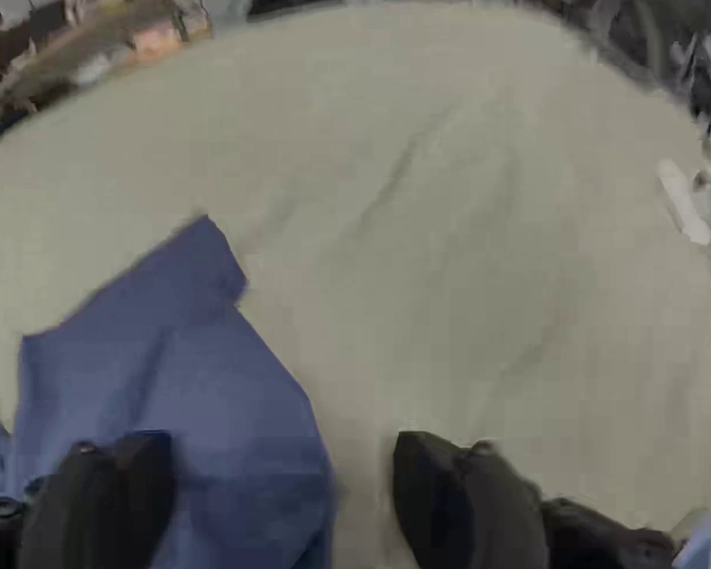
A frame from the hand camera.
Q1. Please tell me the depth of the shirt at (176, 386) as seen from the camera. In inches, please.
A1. 6.1 inches

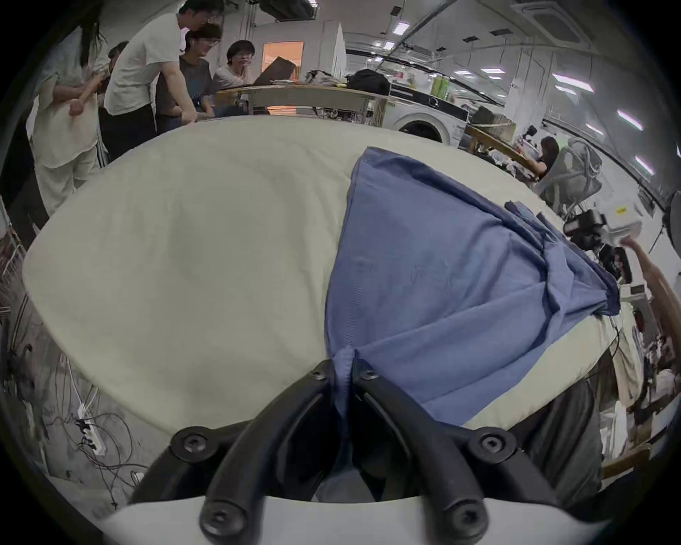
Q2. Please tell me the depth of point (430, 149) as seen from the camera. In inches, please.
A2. 22.4 inches

